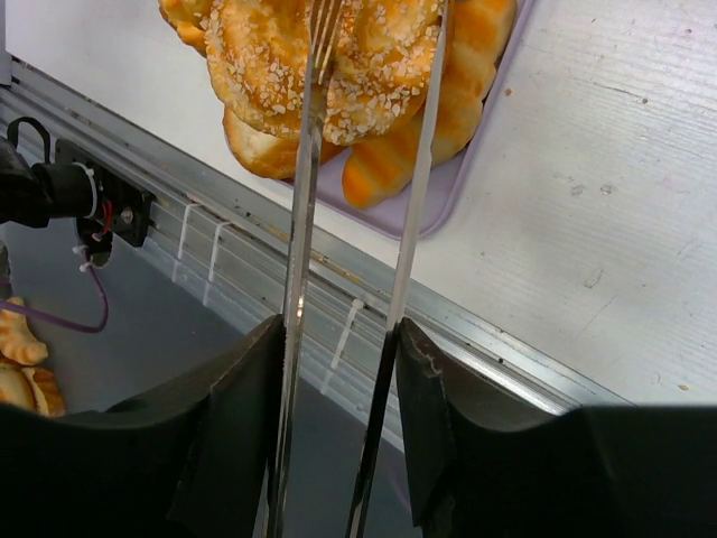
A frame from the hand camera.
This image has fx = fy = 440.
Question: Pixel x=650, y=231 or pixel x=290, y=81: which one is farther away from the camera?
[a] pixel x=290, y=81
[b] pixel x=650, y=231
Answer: [b]

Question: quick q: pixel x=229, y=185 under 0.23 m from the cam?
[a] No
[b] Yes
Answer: [a]

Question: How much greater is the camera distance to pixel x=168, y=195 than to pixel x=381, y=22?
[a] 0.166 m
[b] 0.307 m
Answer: [b]

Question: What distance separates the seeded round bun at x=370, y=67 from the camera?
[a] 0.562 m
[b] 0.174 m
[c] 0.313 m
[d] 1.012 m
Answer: [b]

